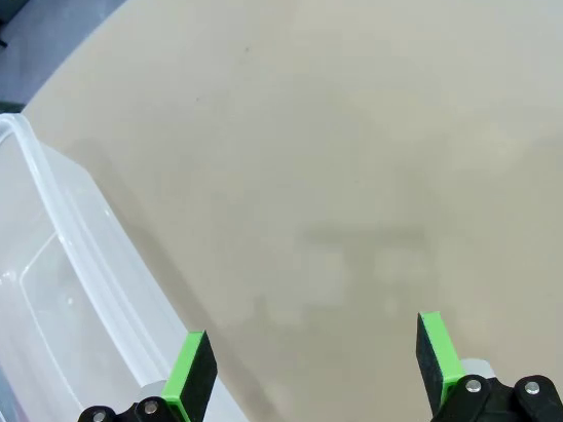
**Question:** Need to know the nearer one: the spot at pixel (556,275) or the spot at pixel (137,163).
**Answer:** The spot at pixel (556,275).

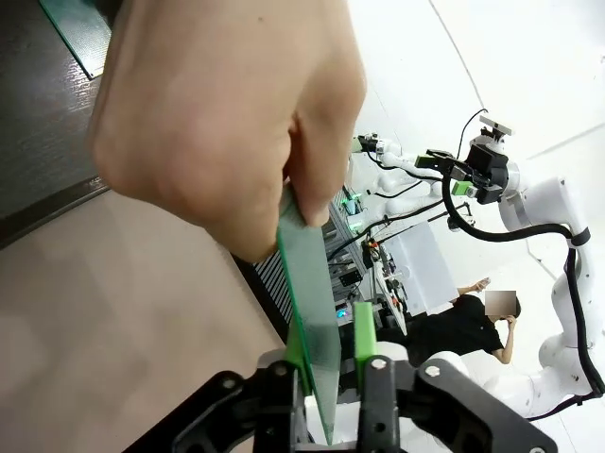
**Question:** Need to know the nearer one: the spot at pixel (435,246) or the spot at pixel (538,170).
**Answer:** The spot at pixel (435,246).

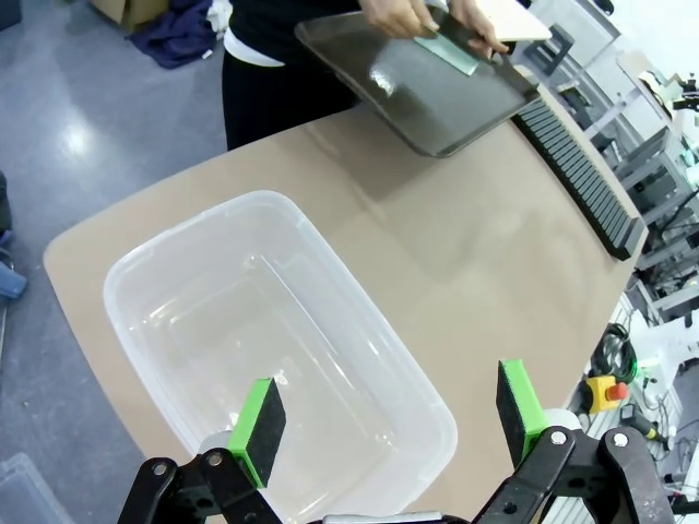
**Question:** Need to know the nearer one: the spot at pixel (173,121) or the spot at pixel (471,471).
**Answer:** The spot at pixel (471,471).

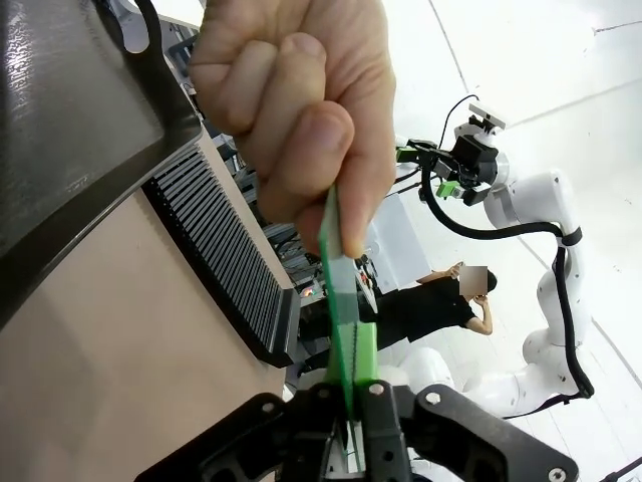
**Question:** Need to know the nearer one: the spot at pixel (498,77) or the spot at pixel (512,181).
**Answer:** The spot at pixel (512,181).

